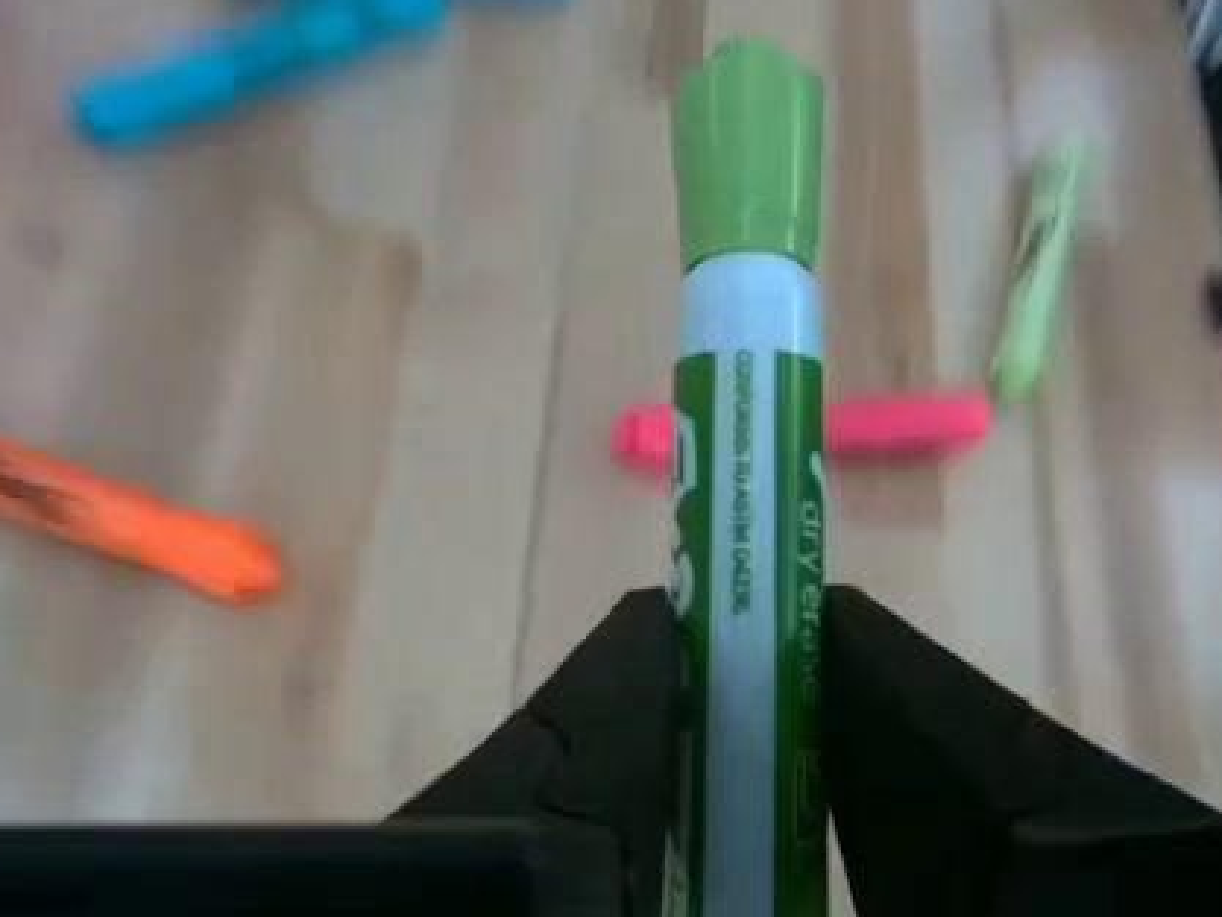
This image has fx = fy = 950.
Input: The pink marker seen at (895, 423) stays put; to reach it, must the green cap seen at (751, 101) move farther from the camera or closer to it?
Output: Farther
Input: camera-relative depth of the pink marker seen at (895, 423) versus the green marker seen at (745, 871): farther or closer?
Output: Farther
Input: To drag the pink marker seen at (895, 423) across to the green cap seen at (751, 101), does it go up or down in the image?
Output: Up
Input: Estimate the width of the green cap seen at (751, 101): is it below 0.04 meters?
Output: Yes
